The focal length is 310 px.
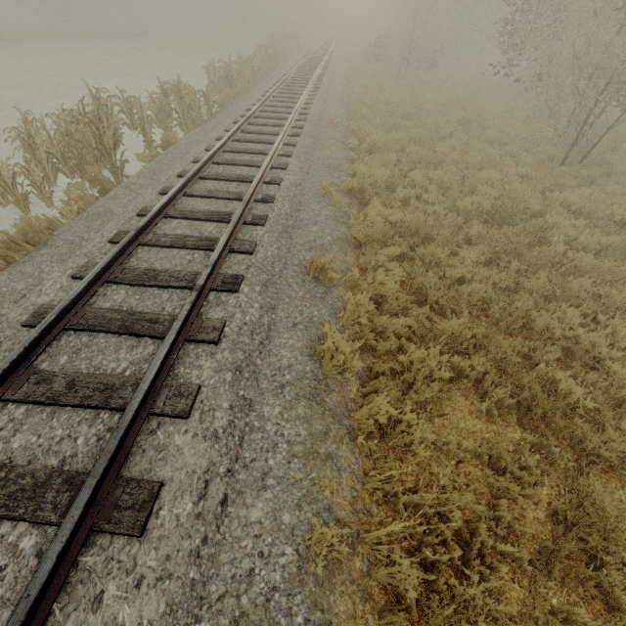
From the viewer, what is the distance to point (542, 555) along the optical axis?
2.90 m

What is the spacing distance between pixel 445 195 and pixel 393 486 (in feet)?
26.1

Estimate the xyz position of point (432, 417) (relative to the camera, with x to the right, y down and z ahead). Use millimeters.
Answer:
(1516, 1318, 3959)

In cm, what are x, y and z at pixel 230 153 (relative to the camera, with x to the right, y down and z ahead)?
(-235, -455, 891)

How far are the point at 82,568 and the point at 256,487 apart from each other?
134cm

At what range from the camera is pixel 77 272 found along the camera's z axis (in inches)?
185

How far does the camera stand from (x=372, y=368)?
4496 mm

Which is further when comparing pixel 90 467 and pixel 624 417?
pixel 624 417

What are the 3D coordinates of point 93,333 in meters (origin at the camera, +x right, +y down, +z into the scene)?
(-2.77, 0.25, 3.94)

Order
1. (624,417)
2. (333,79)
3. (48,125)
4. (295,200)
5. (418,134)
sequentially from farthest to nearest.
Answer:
1. (333,79)
2. (48,125)
3. (418,134)
4. (295,200)
5. (624,417)

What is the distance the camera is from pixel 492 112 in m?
14.8

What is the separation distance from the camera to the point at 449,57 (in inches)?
1316

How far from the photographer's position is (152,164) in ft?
27.8

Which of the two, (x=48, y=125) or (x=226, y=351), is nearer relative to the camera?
(x=226, y=351)

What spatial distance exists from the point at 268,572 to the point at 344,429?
1.43 m

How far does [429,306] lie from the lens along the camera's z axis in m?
5.39

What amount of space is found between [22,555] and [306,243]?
5203 mm

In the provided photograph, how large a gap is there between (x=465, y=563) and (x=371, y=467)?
3.80 ft

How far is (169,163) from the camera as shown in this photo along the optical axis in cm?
854

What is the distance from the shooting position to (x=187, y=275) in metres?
4.76

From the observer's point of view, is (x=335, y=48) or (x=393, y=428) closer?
(x=393, y=428)

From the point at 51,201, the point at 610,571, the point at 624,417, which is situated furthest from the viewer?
the point at 51,201

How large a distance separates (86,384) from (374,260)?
15.0 feet
